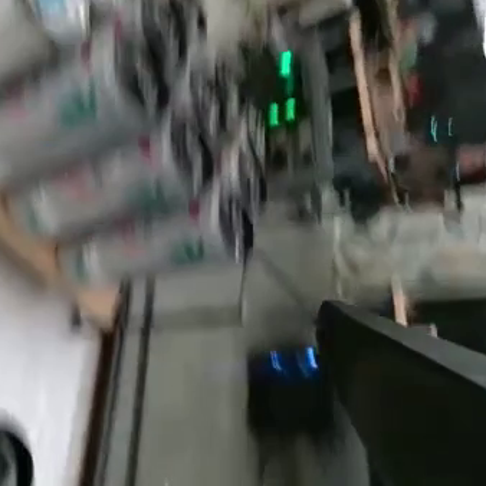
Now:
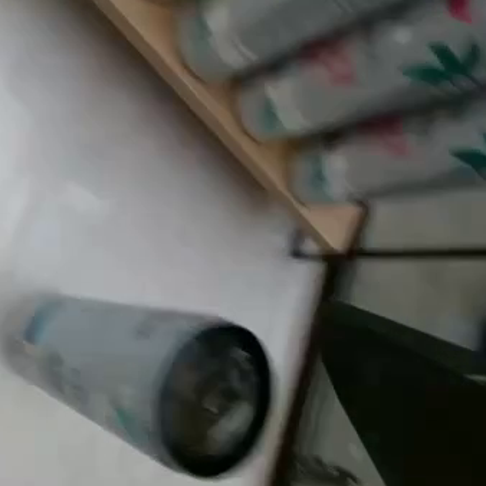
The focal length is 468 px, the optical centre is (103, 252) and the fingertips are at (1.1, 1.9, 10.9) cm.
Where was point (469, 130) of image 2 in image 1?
[174, 233]
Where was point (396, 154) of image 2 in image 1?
[131, 249]
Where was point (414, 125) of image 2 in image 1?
[140, 228]
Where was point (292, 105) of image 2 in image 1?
[51, 215]
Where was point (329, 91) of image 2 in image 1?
[77, 205]
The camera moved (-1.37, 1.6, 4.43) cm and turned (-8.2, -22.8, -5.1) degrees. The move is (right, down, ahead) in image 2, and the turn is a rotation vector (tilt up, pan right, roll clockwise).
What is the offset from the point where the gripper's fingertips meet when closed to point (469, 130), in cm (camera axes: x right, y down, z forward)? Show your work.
Match in image 1: (174, 233)
Lens distortion: too large to triangulate
Depth ≈ 24.6 cm
Right of the camera ≈ 19.6 cm
Down from the camera ≈ -6.5 cm
Offset = (right, down, depth) − fingertips = (19.6, -6.5, 24.6) − (1.1, 1.9, 10.9) = (18.5, -8.4, 13.7) cm
Between the fingers? no
